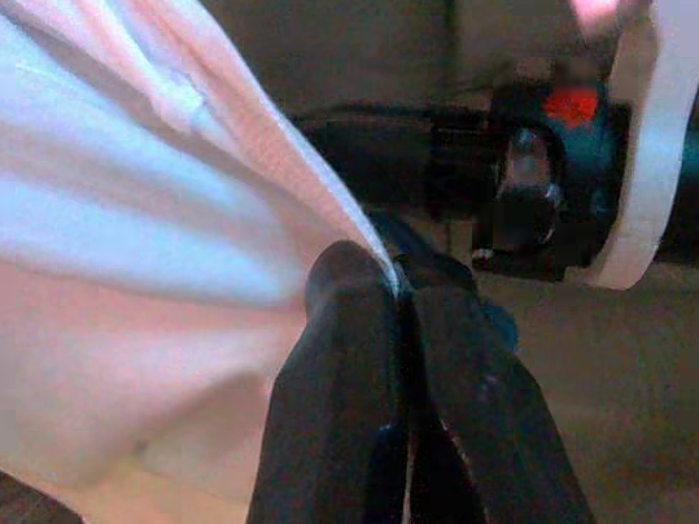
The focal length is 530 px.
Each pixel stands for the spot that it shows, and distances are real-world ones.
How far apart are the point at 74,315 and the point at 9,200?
0.030m

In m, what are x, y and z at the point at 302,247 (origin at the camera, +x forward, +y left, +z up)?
(0.101, 0.009, 0.003)

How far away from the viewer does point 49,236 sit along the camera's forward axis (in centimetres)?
10.5

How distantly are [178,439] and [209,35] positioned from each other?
3.96 inches

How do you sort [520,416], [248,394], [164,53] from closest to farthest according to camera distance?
1. [520,416]
2. [164,53]
3. [248,394]

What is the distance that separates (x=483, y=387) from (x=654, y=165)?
0.251 feet

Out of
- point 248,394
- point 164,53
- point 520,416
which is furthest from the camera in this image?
point 248,394

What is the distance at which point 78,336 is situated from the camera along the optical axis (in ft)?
0.408

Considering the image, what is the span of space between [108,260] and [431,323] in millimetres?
71

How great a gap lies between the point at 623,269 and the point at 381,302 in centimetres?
7.8

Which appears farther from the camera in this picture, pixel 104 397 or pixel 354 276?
pixel 104 397

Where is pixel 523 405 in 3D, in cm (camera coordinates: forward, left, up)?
(6.3, -2.1, -1.7)

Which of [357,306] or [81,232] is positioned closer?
[357,306]

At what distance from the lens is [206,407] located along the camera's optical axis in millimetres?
124

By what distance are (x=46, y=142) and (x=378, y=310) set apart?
0.247 ft

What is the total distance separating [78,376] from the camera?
132 mm

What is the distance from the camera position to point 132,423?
137 mm

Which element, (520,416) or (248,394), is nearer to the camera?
(520,416)

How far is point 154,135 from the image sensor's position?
98 millimetres

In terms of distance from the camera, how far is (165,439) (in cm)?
13.9

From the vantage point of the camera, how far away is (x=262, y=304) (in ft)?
0.356

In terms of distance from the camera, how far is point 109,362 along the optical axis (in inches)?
4.93

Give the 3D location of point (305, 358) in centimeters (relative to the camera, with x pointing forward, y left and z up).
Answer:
(6.7, 0.6, -1.2)
